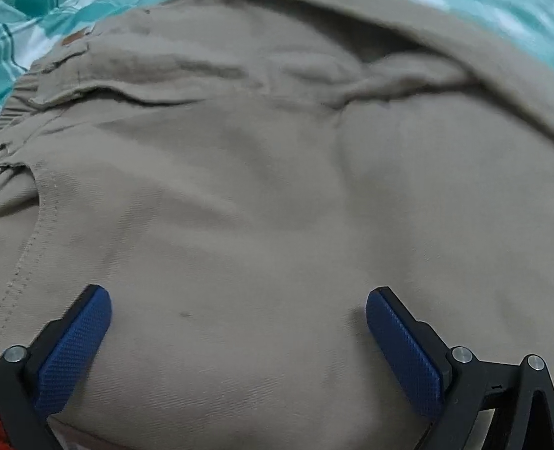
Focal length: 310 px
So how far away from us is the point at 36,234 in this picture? Looks like 10.1 cm.
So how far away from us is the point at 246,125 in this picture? Looks like 15.4 cm.
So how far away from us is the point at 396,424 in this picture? Looks like 8.6 cm.
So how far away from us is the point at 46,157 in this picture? Looks like 12.0 cm.
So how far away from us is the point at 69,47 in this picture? Looks like 17.9 cm.
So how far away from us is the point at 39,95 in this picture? Looks like 15.9 cm.
